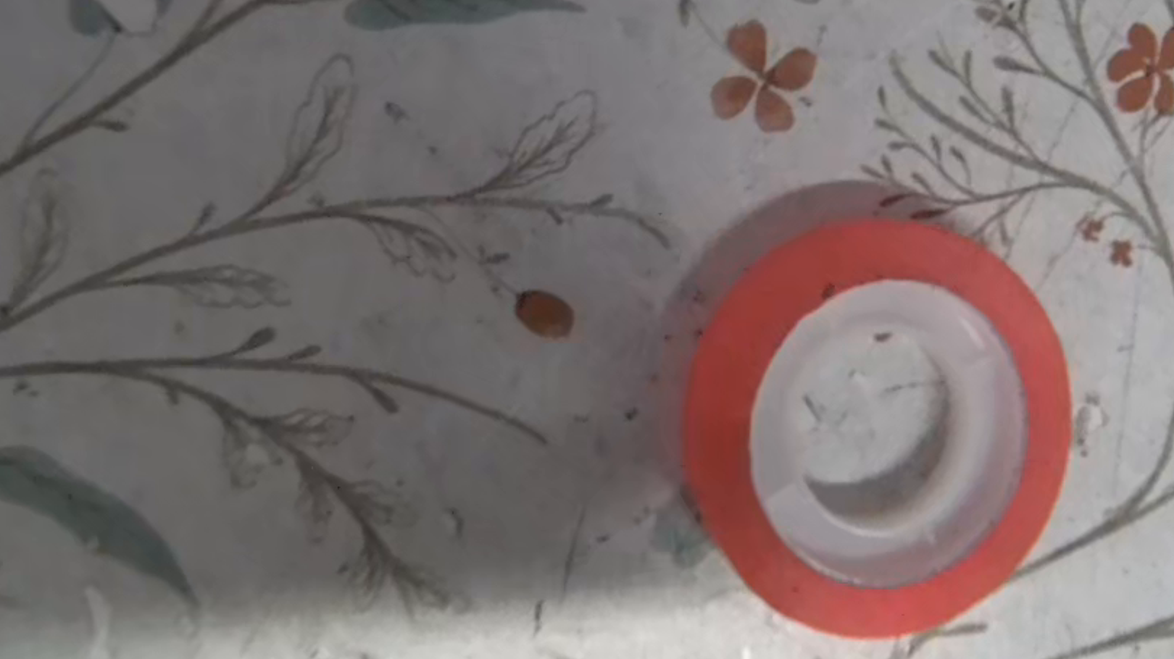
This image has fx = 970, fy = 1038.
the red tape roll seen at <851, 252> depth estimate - 13.3 centimeters.
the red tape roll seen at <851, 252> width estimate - 5.3 centimeters.
